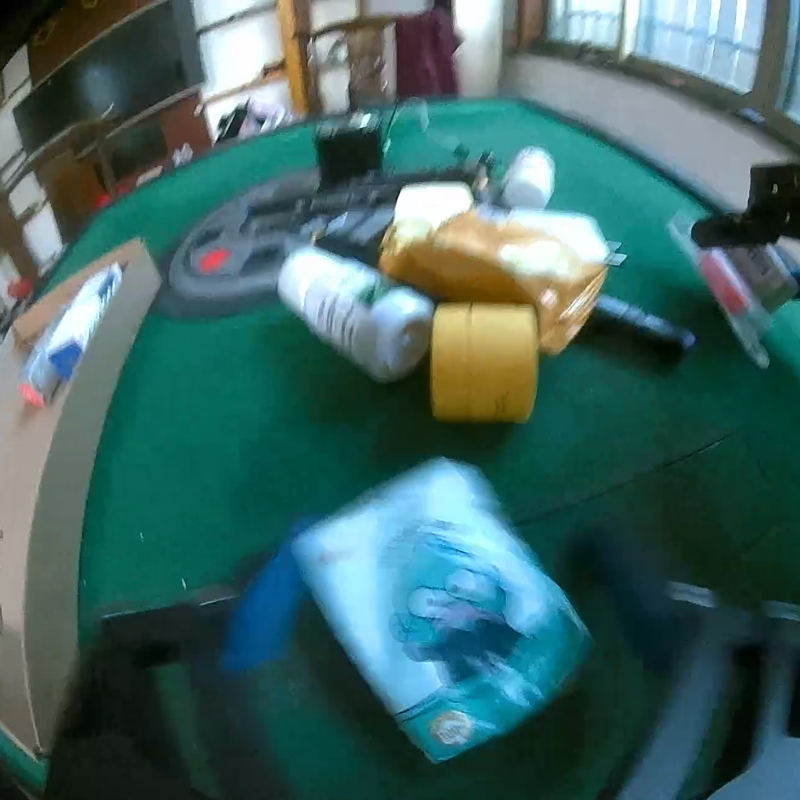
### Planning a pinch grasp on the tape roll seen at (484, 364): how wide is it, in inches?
1.3 in

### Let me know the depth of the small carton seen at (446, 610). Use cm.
8.1 cm

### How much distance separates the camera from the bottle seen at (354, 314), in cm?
12.9 cm

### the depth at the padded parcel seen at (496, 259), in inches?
5.0 in

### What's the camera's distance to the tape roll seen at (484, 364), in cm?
11.4 cm

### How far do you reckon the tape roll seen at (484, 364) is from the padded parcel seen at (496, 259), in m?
0.042 m

